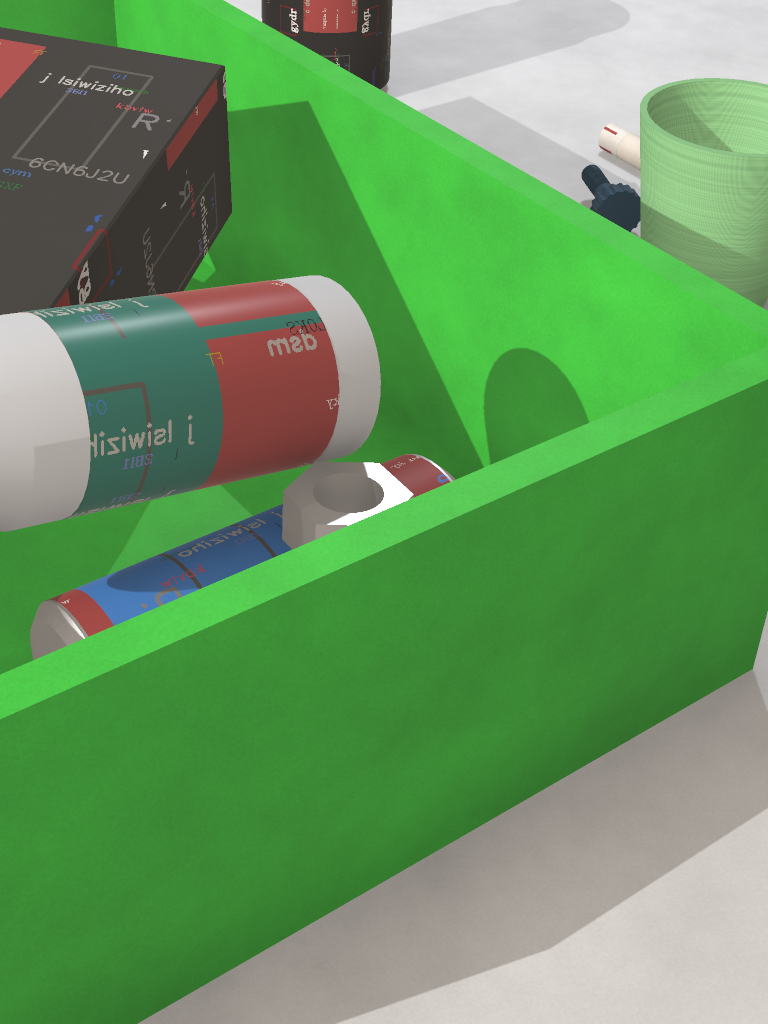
The distance between the camera and the bolt located at x=612, y=199 comes out to 0.697 m.
The depth of the cup located at x=706, y=184 is 0.604 m.
The real-world distance between the bolt located at x=612, y=199 and the spot at pixel x=468, y=97 is approximately 0.173 m.
The 3D distance between the cup located at x=706, y=184 and the spot at pixel x=33, y=610 comes to 0.316 m.
